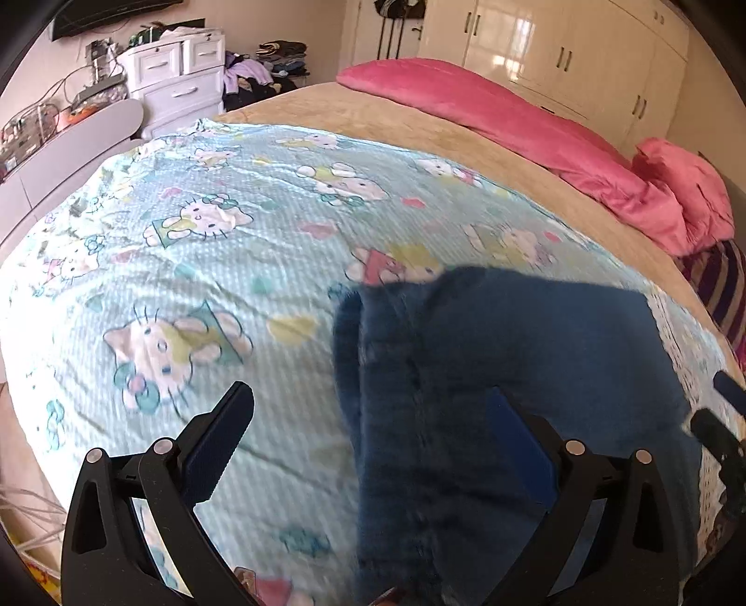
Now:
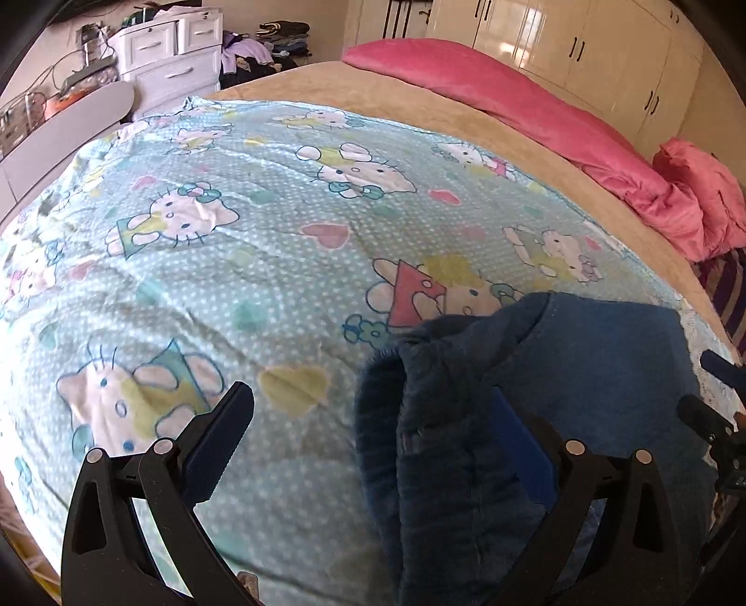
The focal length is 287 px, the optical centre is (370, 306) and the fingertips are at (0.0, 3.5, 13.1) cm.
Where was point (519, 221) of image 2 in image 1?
[479, 220]
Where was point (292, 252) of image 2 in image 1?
[293, 243]
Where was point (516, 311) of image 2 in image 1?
[454, 277]
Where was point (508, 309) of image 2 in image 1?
[448, 275]
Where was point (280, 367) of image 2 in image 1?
[283, 317]
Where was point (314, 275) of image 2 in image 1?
[308, 258]
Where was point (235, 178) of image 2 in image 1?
[248, 191]
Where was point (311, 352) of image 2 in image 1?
[305, 307]
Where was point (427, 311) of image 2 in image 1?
[389, 279]
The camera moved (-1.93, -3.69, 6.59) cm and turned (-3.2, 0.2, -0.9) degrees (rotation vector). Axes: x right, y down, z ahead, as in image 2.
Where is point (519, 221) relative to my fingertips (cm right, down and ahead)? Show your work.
In image 1: (479, 220)
Lens distortion: too large to triangulate
Estimated depth ≈ 26.8 cm
Right of the camera ≈ 16.0 cm
Down from the camera ≈ -9.0 cm
From the fingertips = (right, down, depth) − fingertips = (16.0, -9.0, 26.8) − (0.0, 3.5, 13.1) = (16.0, -12.5, 13.7) cm
Is that point where the fingertips would close? no
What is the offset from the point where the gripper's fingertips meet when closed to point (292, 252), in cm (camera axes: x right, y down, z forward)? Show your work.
In image 1: (293, 243)
Lens distortion: small
Corrected for the turn = (293, 243) rotated by (3.2, -0.2, 0.9) degrees = (292, 225)
Disparity in y = 225 − 252 = -27 px
Pixels from centre = 225 − 306 = -81 px
Depth = (focal length × move down − pixels from centre × move ahead) ÷ disparity = (287 × (-3.69) − (-81) × 6.59) ÷ (-27) = (-1059.03 − (-533.79)) ÷ (-27) = -525.24 ÷ (-27) = 19.5 cm
Right of the camera ≈ -5.6 cm
Down from the camera ≈ -3.8 cm
From the fingertips = (right, down, depth) − fingertips = (-5.6, -3.8, 19.5) − (0.0, 3.5, 13.1) = (-5.6, -7.3, 6.4) cm
Is that point where the fingertips would close? no
